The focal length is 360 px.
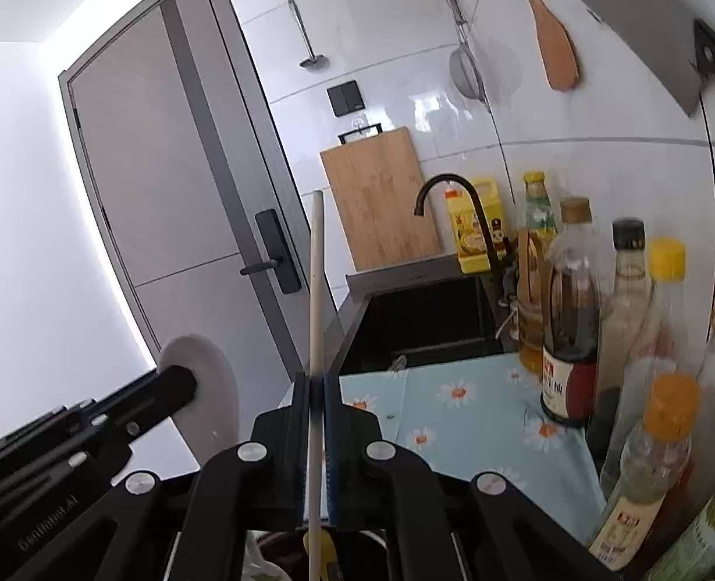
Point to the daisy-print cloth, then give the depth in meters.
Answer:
(456,403), 0.480 meters

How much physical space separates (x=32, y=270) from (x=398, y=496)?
1.503m

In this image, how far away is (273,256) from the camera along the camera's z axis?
44.11 inches

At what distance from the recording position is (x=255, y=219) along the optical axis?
3.595 ft

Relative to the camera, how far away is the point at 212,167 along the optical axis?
1.057 meters

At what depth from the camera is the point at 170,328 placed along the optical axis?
1344 mm

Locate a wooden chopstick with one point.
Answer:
(316, 286)

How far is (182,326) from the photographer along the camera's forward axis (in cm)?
133.1

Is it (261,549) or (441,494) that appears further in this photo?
(261,549)

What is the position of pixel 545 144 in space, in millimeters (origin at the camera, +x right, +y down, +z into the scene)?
(322, -241, 504)

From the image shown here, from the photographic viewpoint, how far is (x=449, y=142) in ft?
2.912

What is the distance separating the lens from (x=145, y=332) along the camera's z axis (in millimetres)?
1377

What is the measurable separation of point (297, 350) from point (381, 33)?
1067 mm

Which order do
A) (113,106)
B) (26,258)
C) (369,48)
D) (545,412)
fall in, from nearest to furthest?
(545,412) < (369,48) < (26,258) < (113,106)

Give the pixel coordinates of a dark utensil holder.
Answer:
(376, 541)

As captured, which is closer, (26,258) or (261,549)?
(261,549)

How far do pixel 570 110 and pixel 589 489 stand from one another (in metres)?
0.437

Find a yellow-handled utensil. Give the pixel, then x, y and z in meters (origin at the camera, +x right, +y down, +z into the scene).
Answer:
[335, 567], at (-0.007, 0.163, 0.164)

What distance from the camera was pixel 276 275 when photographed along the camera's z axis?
1.146 meters

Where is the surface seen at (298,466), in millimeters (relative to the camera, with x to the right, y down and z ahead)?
(-13, 40, 74)

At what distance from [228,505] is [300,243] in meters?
1.066
